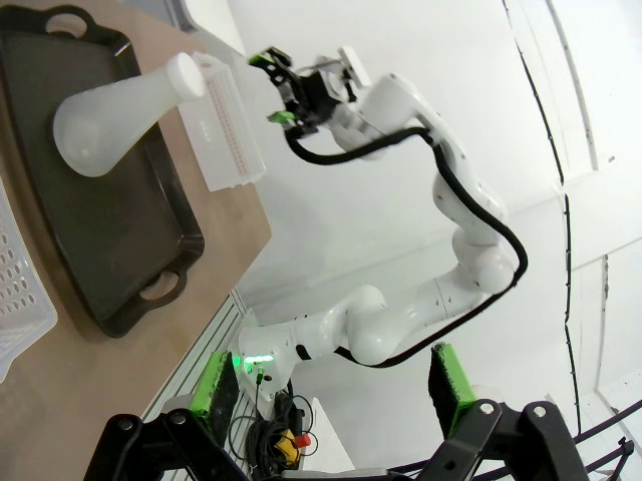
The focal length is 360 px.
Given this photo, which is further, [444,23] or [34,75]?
[444,23]

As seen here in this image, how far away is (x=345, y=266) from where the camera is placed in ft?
6.087

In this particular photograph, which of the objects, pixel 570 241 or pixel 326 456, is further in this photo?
pixel 570 241

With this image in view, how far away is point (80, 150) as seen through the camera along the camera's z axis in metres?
0.323

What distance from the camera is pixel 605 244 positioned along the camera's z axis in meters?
1.585

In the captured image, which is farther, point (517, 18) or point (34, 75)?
point (517, 18)

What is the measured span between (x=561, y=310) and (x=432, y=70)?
4.845 ft

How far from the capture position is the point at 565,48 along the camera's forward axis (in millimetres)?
1315

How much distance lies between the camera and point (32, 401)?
0.219 meters

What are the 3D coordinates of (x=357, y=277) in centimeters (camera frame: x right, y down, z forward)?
(19.3, 16.5, 186.8)

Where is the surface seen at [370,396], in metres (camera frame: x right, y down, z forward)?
(0.295, 0.884, 1.994)

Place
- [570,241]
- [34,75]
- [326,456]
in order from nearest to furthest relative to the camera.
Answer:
[34,75]
[326,456]
[570,241]

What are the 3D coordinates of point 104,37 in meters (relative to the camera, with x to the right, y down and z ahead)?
(-0.329, -0.317, 0.424)

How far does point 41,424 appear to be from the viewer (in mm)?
217

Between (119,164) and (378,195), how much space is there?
1.393m

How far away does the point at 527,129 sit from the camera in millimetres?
1471

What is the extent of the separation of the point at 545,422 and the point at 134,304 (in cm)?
41.9

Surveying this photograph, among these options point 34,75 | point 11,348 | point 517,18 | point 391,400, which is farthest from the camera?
point 391,400

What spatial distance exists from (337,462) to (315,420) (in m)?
0.246

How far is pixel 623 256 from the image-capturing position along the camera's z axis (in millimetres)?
1593

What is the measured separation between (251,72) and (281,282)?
1.063 metres

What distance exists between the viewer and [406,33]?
139.5 cm

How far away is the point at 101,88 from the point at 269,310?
1.738m
